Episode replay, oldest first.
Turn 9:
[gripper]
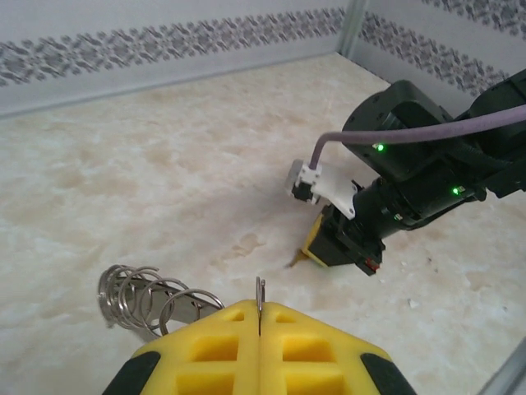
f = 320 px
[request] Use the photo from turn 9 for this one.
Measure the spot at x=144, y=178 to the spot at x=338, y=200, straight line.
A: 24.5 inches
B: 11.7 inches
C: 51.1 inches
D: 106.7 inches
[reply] B
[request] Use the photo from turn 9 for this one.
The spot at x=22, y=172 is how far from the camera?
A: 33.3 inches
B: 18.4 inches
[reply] B
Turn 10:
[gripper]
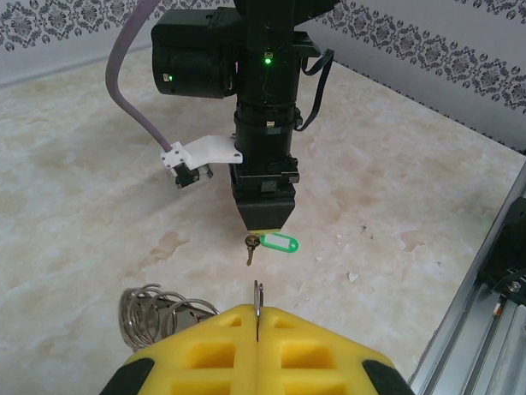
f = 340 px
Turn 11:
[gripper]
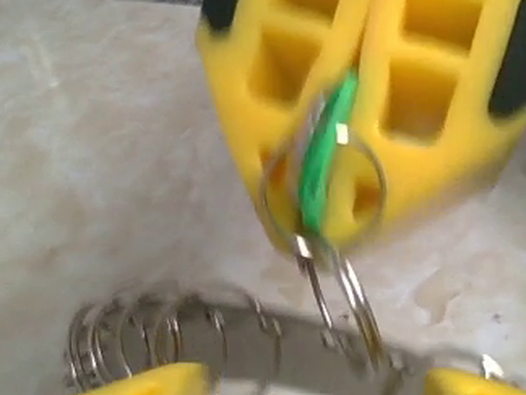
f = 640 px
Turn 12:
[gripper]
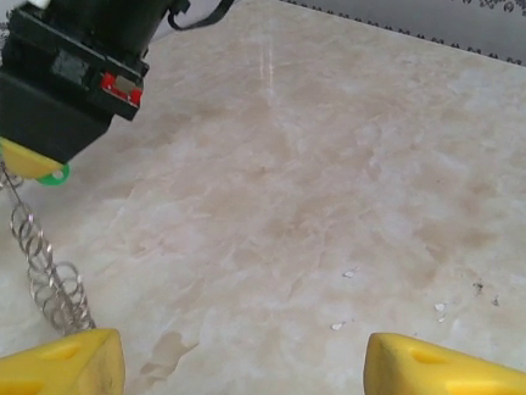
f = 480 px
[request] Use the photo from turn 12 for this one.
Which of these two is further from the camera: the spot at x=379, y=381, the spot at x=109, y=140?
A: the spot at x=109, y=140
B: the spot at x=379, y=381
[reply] A
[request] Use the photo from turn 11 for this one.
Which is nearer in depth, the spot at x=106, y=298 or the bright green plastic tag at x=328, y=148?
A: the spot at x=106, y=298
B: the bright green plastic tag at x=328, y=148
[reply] B
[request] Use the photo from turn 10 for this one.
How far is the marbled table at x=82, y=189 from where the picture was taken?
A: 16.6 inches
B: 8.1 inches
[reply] A
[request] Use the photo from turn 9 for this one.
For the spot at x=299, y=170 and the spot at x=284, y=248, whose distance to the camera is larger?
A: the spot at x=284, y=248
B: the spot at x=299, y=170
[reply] A
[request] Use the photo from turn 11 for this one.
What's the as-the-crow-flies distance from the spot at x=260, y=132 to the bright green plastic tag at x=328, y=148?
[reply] 0.5 inches
